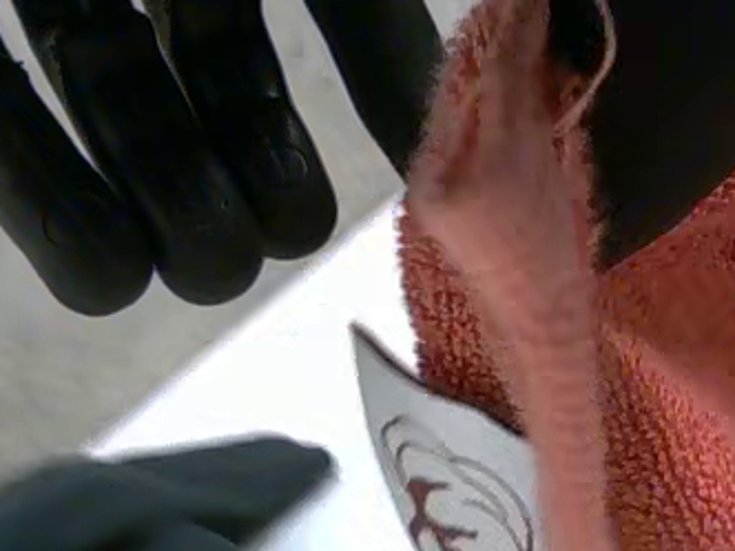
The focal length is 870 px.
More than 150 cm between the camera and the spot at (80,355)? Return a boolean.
false
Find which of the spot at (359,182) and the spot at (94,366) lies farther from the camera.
the spot at (359,182)
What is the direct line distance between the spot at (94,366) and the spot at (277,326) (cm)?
14 cm
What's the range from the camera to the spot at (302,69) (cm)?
72 cm
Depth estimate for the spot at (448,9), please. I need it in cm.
80 cm
